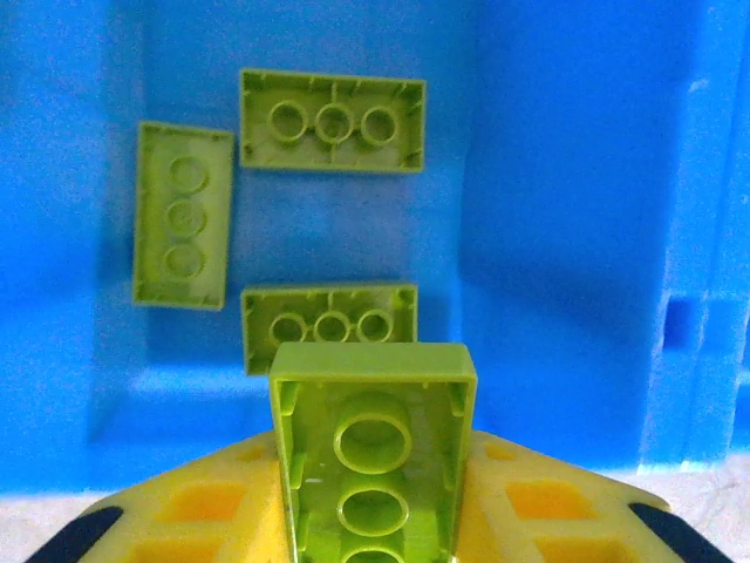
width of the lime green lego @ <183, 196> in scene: 0.032 m
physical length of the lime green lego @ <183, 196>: 0.065 m
